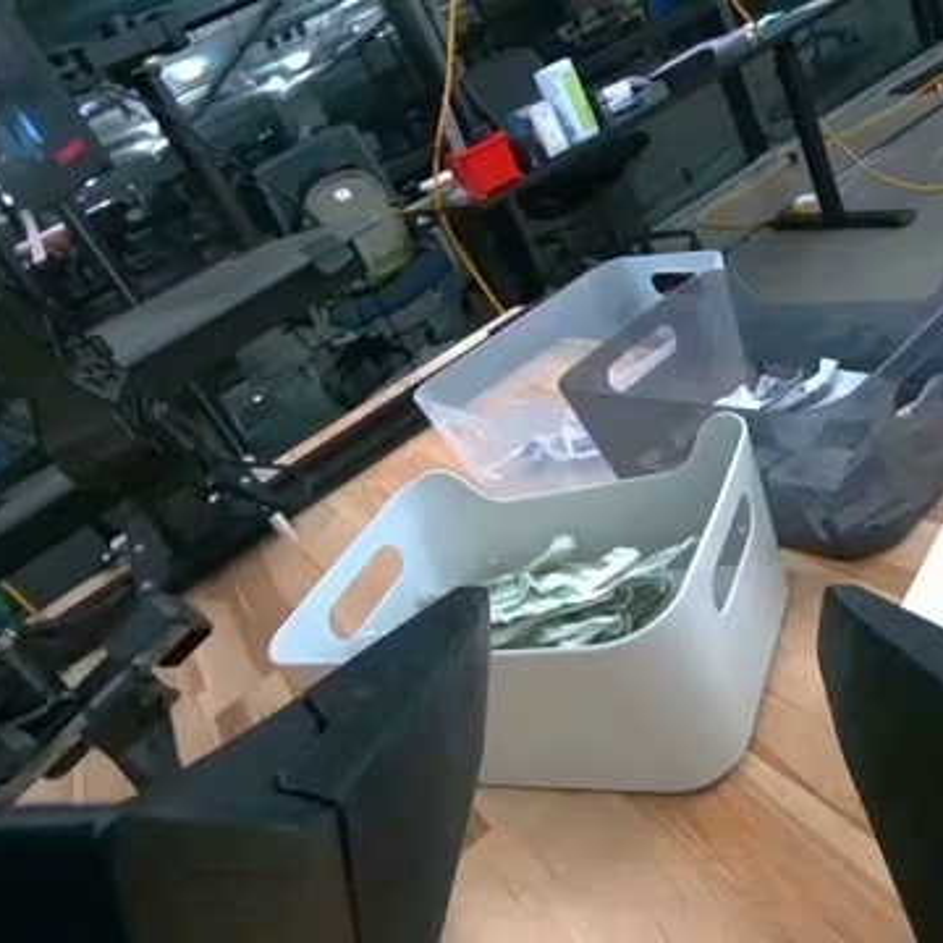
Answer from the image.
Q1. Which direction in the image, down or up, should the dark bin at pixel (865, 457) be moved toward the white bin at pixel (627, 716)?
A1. down

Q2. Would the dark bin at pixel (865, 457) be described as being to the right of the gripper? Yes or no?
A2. yes

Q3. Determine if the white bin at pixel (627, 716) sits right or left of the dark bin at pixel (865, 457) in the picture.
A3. left

